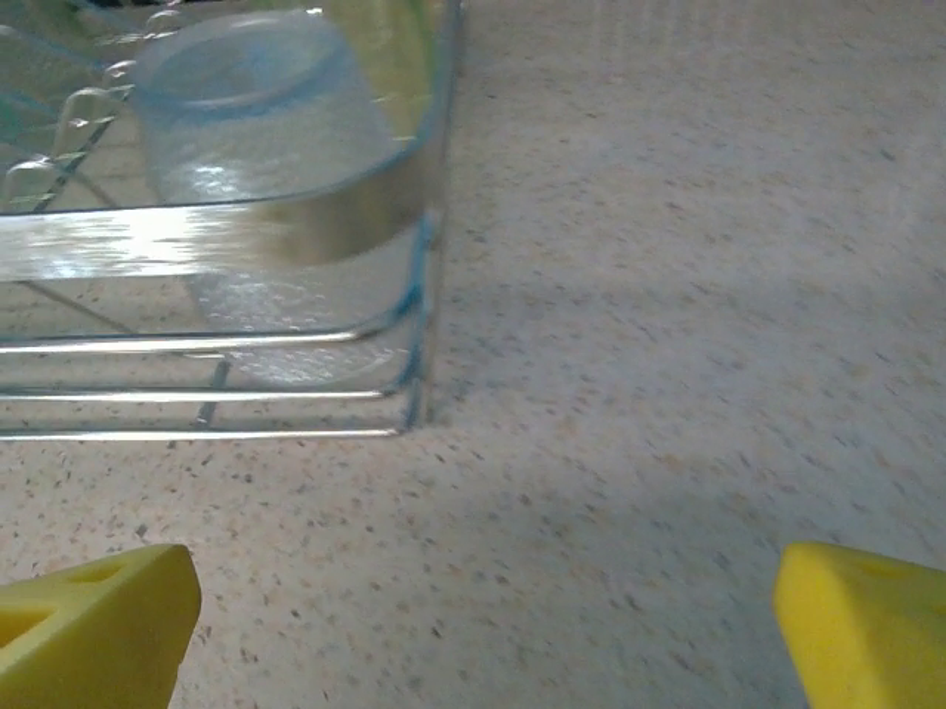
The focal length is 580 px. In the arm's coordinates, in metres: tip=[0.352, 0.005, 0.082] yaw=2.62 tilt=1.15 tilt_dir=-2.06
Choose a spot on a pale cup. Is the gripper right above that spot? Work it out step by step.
Pale cup: pixel (253, 141)
Spot straight below the gripper: (504, 670)
Offset right in the image ≈ -0.046 m
Offset up in the image ≈ 0.082 m
Image right, in the arm's axes = (cos(yaw), sin(yaw)) = (cos(2.62), sin(2.62)) = (-0.867, 0.498)
Image up, in the arm's axes = (-sin(yaw), cos(yaw)) = (-0.498, -0.867)
Move = offset right · image right + offset up · image up = -0.046 · (-0.867, 0.498) + 0.082 · (-0.498, -0.867) = (-0.001, -0.094) m
Goal = tip + move = (0.352, 0.005) + (-0.001, -0.094) = (0.351, -0.089) m
Length of the move = √((-0.001)² + (-0.094)²) = 0.094 m
Lined up (within 0.02 m)? 0.094 ≥ 0.02, so no
